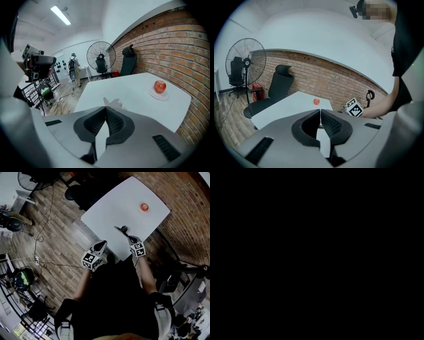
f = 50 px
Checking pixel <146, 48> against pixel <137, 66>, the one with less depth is pixel <146, 48>.
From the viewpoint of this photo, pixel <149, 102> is 7.9in away.
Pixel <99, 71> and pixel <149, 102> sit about 93.3in from each other.
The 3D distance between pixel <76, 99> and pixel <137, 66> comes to 70.3in.
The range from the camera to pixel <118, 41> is 42.7in.
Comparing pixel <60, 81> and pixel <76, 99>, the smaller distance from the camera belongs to pixel <76, 99>.
